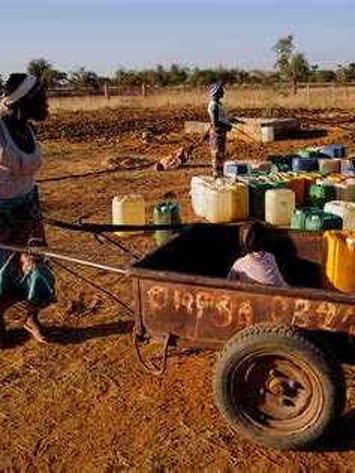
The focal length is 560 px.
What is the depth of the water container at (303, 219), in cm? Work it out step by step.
Edges: (293, 211), (321, 211)
Physical size ≈ 31.5 cm
Size in pixels = 321 − 293 = 28 px
Distance from the camera = focal length × physical size ÷ size in pixels = 560 × 31.5 ÷ 28 = 630.0 cm
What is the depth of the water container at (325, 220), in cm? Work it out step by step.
Edges: (304, 220), (342, 220)
Physical size ≈ 40.0 cm
Size in pixels = 342 − 304 = 38 px
Distance from the camera = focal length × physical size ÷ size in pixels = 560 × 40.0 ÷ 38 = 589.5 cm
